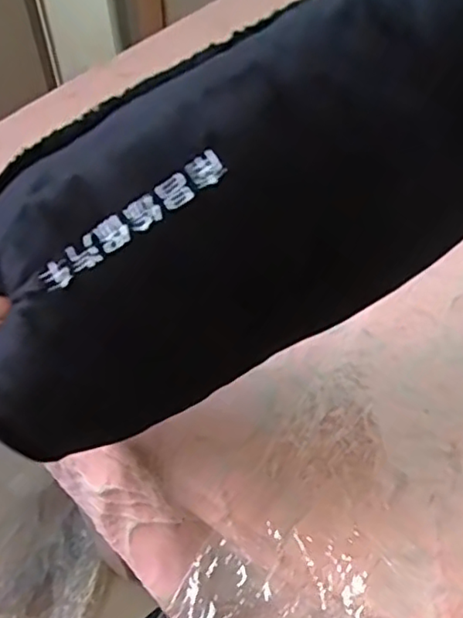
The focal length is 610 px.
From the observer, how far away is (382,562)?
1.114 ft

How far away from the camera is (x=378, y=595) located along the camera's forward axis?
0.329m

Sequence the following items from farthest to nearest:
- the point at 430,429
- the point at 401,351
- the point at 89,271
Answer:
the point at 401,351, the point at 430,429, the point at 89,271

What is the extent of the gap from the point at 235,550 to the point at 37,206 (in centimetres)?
21.8

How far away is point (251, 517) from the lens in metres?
0.361

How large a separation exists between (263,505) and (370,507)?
0.067 m

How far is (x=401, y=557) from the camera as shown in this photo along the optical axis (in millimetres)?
343

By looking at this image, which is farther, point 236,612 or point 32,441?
point 236,612

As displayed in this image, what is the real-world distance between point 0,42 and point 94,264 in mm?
1109

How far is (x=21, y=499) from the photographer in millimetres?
1014

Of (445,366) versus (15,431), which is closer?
(15,431)

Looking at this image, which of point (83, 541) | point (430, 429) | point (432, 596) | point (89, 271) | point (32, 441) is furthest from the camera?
point (83, 541)

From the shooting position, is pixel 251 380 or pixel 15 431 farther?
pixel 251 380

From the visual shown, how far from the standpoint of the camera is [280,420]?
400 mm

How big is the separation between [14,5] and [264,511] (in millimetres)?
1144

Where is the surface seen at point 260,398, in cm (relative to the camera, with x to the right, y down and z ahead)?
(2.0, 6.2, 41.2)

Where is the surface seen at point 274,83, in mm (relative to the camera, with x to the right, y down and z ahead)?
(19, -91, 260)

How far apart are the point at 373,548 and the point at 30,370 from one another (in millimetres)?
221

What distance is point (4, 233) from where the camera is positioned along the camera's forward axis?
0.283 m

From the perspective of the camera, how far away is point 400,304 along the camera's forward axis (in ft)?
1.536

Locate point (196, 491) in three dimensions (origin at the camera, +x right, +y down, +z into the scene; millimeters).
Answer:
(-22, 116, 379)

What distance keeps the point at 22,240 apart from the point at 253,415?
0.196 meters

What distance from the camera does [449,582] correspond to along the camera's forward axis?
13.13 inches
